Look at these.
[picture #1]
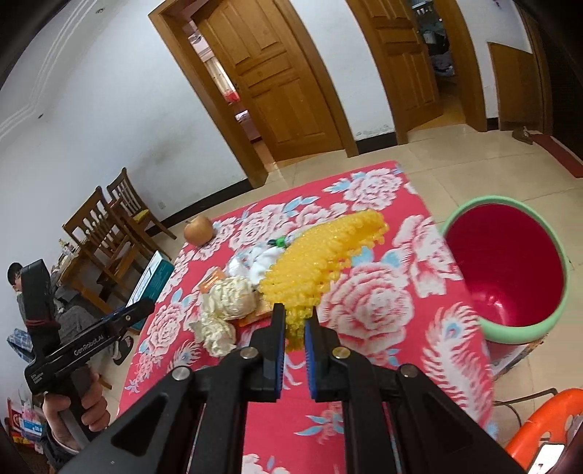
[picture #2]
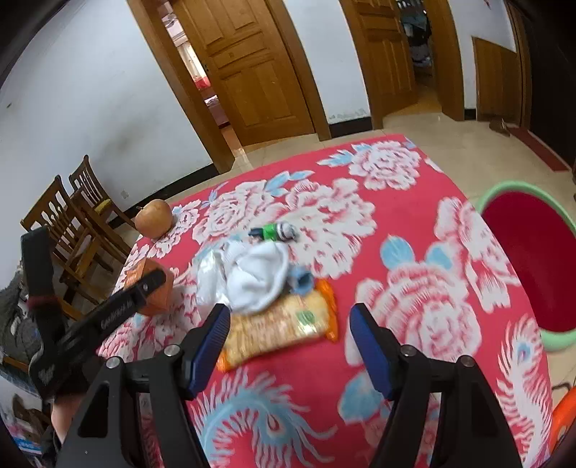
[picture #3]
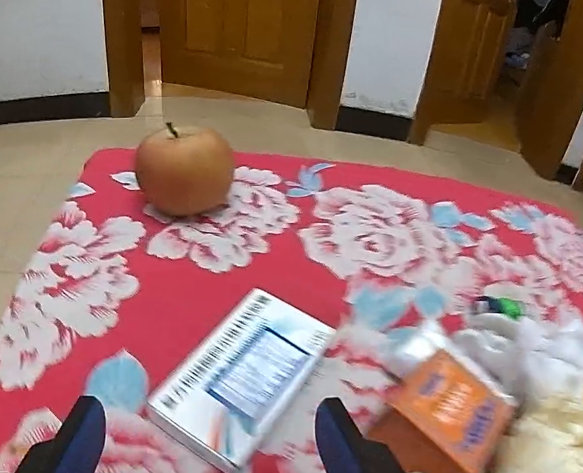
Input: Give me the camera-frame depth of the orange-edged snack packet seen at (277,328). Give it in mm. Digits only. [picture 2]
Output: 153
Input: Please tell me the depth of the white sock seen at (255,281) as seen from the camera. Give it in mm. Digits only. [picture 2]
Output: 155
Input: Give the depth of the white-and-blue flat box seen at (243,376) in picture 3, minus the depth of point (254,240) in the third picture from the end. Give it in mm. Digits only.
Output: -244
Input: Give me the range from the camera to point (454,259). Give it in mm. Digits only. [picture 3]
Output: 304
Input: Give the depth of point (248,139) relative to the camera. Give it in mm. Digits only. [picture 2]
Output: 1958
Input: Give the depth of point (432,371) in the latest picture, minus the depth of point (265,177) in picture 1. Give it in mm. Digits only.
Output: -1870
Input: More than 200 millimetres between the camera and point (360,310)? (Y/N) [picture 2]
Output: N
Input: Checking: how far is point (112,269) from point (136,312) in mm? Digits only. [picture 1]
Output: 1549
